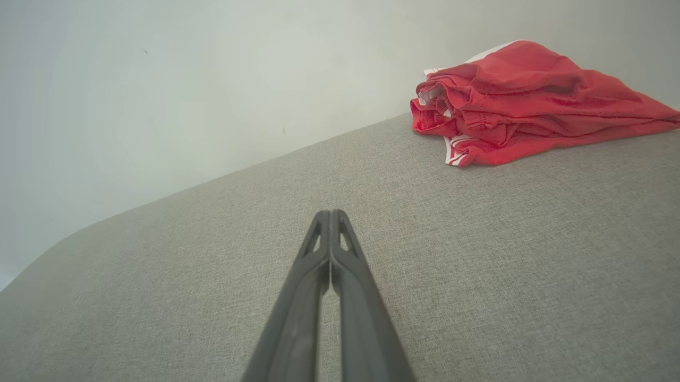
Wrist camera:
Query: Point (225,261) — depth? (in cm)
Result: 25.9
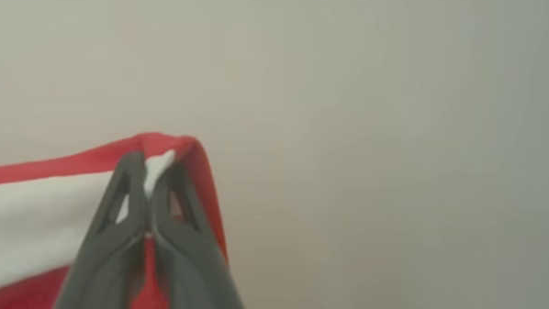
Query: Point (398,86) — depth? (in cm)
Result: 30.4
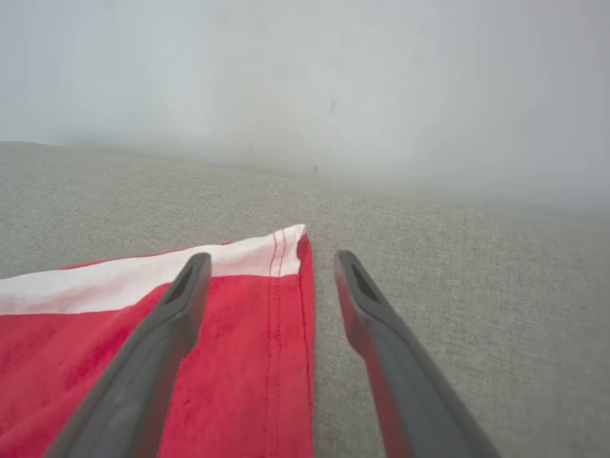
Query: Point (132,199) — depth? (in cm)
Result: 27.9
